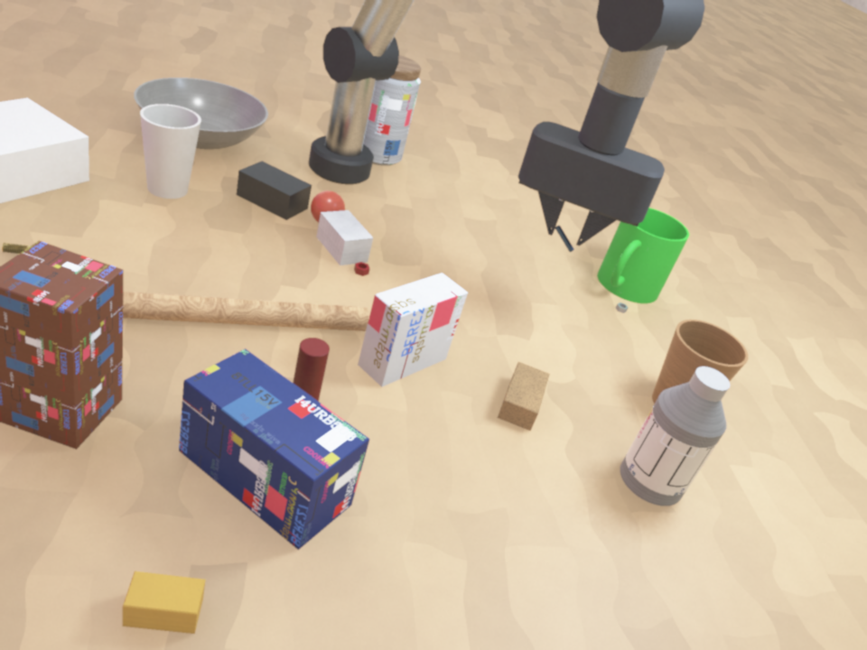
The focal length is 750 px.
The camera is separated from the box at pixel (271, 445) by 52.7 centimetres.
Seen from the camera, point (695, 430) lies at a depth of 63.6 centimetres.
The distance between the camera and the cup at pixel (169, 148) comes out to 85.8 centimetres.
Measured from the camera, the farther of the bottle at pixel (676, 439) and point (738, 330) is point (738, 330).
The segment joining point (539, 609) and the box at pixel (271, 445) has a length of 23.6 centimetres.
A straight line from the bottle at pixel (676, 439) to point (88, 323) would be 47.6 centimetres long.
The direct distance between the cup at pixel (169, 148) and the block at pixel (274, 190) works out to 12.8 centimetres.
